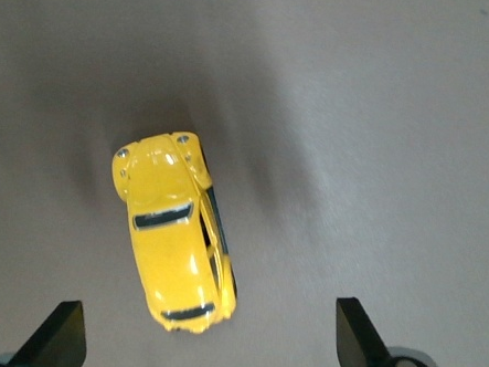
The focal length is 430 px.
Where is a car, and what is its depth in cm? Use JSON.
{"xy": [162, 179], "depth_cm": 18.5}
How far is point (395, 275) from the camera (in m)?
0.227
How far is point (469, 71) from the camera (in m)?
0.215
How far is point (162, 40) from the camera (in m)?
0.216
